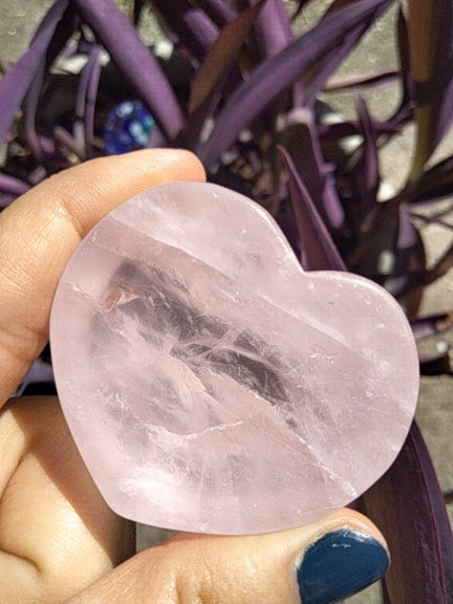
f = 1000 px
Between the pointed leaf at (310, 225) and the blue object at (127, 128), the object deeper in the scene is the blue object.
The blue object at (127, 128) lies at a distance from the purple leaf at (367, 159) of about 12.3 cm.
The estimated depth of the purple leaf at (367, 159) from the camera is 42.5 cm.
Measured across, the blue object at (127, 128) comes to 3.0 cm.
